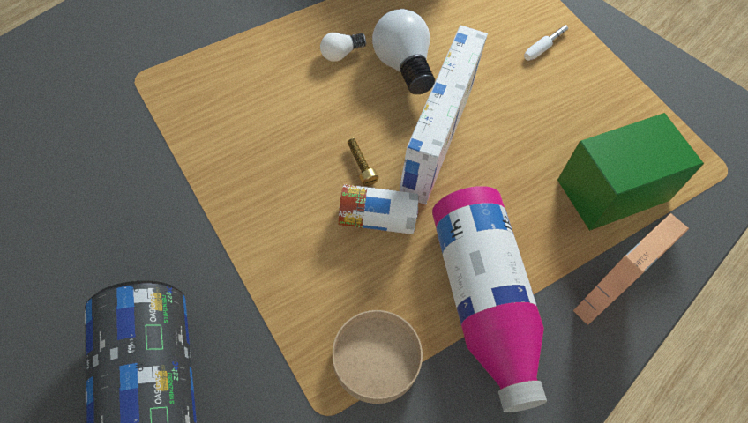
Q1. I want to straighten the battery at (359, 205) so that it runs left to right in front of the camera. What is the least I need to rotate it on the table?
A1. About 7°.

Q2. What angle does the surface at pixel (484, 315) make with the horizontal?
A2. About 37°.

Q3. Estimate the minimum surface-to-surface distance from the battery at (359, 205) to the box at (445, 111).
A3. About 0.2 in.

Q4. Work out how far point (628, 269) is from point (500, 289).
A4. About 3.3 in.

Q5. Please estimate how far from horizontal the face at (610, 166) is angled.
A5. About 0°.

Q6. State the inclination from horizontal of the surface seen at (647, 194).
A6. About 90°.

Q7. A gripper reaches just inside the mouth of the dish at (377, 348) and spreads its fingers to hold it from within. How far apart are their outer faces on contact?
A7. About 2.5 in.

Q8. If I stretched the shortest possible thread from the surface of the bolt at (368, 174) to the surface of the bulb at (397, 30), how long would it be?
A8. About 2.6 in.

